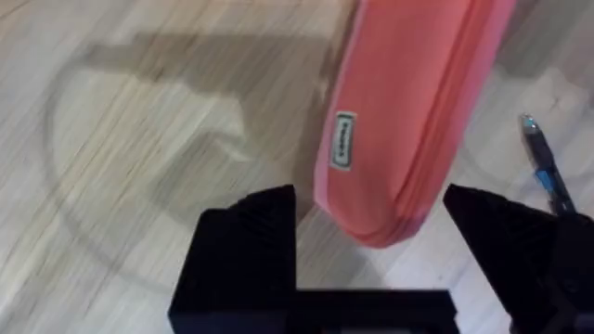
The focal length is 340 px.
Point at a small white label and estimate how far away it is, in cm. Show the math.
Position in the image: (341, 160)
Edge pixels: (340, 169), (345, 111)
Apparent size = sqrt((345 - 340)**2 + (169 - 111)**2) = 58 px
True size ~ 3.6 cm
Depth = focal length * true size / apparent size = 340 * 3.6 / 58 = 21.1 cm
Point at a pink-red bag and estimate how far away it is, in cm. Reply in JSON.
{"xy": [423, 43], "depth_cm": 16.4}
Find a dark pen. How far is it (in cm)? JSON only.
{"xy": [548, 173], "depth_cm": 30.0}
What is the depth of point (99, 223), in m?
0.238
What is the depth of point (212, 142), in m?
0.243
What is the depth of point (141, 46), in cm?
22.4
